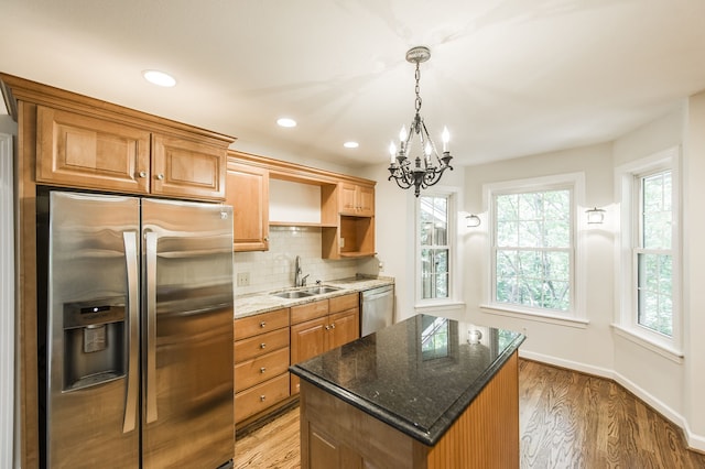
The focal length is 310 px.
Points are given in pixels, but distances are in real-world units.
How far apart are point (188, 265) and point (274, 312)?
0.93m

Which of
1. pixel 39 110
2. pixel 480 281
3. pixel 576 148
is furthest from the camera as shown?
pixel 480 281

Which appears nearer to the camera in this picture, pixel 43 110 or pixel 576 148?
pixel 43 110

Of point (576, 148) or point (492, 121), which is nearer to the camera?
point (492, 121)

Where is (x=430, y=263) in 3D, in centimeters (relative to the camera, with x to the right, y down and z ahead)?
(107, 40, 422)

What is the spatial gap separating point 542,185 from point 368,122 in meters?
2.47

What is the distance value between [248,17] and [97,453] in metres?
2.29

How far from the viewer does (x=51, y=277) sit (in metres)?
1.47

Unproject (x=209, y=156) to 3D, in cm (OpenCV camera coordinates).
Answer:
(-101, -55, 218)

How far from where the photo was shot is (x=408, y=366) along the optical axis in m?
1.40

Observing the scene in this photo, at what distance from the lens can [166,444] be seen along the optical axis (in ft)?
5.99

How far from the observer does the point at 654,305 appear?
9.30 ft

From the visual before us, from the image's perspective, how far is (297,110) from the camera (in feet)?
7.80

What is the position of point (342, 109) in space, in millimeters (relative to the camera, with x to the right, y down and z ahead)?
(-80, -960, 2363)

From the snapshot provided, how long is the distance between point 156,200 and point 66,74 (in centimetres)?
93

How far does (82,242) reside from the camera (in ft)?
5.07

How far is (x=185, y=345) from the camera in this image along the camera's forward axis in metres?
1.89

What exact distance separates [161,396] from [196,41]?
6.42 feet

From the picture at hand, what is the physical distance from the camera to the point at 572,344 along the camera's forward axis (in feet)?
11.5

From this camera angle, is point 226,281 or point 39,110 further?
point 226,281

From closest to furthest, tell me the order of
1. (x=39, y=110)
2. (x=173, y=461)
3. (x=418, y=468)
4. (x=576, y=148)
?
(x=418, y=468), (x=39, y=110), (x=173, y=461), (x=576, y=148)

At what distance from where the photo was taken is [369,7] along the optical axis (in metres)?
1.31

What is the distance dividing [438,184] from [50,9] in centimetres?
372
